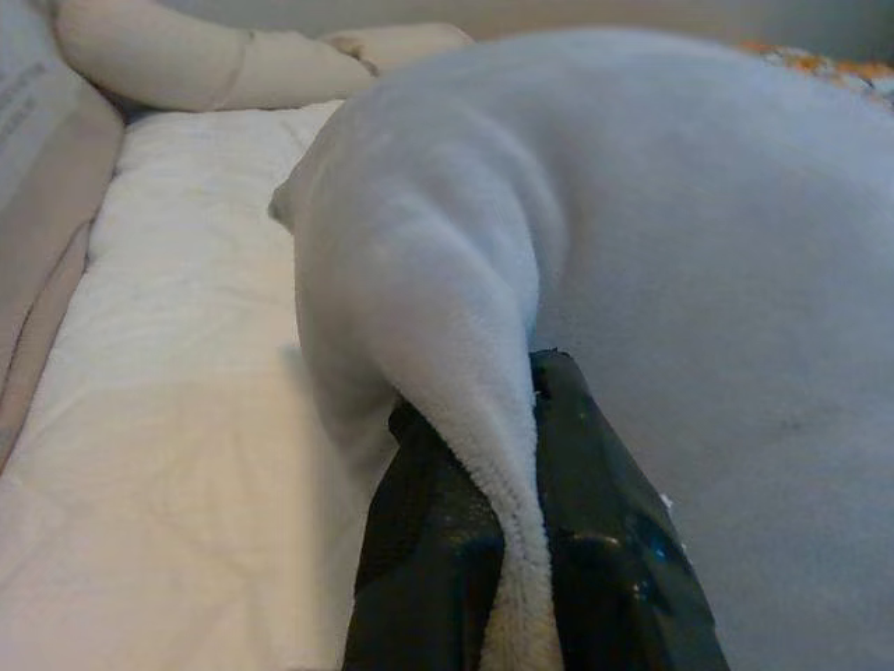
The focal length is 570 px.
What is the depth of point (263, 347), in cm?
45.5
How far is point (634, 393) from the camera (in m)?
0.096
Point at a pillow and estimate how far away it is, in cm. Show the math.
Location: (165, 59)
Edge pixels: (201, 111), (220, 25)
Size in pixels = sqrt((220 - 201)**2 + (111 - 25)**2) = 88 px
Physical size ~ 14.3 cm
Distance = focal length * physical size / size in pixels = 570 * 14.3 / 88 = 92.6 cm
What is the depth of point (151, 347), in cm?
45.3
